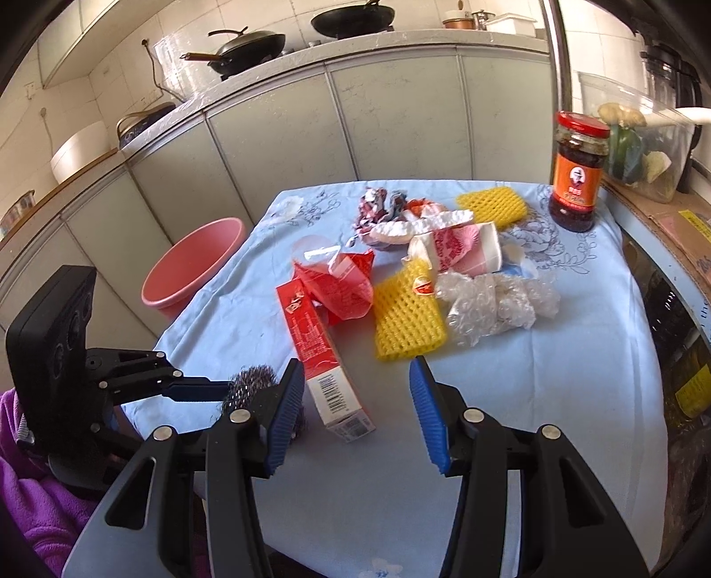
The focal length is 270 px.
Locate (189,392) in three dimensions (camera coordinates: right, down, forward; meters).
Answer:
(-0.121, 0.072, 0.163)

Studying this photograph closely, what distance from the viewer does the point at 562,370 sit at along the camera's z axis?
0.513 feet

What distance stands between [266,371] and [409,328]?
0.113m

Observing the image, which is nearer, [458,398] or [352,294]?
[458,398]

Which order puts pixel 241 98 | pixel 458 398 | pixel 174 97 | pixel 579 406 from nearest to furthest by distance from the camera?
pixel 458 398, pixel 579 406, pixel 241 98, pixel 174 97

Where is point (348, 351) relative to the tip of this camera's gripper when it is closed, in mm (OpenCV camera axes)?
(-7, 10, 91)

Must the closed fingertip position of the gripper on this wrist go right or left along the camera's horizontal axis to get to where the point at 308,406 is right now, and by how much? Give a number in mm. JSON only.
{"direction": "left", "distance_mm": 37}

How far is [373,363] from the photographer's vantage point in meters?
0.207

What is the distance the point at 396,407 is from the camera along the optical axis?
17.8cm

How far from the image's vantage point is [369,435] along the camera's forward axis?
0.549ft

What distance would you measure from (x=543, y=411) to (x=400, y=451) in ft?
0.335

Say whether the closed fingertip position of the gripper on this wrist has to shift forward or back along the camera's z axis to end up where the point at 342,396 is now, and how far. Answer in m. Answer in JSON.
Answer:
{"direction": "forward", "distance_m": 0.020}

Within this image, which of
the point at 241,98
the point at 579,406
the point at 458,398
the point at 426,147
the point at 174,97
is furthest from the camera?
the point at 174,97

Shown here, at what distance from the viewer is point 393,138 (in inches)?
29.19

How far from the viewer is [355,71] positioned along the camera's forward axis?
58.7cm

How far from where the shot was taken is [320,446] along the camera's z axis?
0.167 metres

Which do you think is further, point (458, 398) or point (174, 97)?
point (174, 97)

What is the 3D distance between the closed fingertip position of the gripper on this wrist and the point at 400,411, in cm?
7.0

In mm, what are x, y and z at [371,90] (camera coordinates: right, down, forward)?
(43, -584, 630)

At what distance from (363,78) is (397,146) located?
0.798 ft

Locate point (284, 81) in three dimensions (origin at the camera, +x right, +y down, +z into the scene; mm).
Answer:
(-204, -605, 591)

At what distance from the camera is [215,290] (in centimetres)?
31.5

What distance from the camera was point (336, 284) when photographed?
22.0 cm

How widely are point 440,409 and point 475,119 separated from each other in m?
0.917

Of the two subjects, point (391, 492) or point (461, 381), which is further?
point (461, 381)

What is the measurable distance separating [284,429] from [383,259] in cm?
22.7

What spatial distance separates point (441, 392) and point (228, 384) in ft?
0.515
